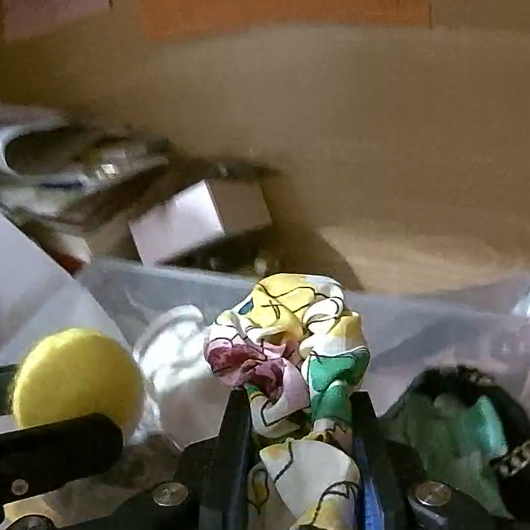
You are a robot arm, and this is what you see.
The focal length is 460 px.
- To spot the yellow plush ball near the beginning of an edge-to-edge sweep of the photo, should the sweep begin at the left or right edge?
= left
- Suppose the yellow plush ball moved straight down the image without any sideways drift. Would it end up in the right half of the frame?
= no
